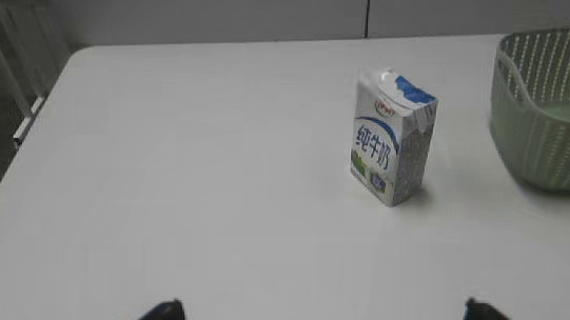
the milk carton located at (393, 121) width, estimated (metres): 0.072
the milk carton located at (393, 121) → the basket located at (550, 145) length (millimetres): 139
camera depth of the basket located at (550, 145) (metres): 0.449
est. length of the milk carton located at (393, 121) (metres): 0.116
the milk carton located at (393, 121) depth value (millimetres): 436
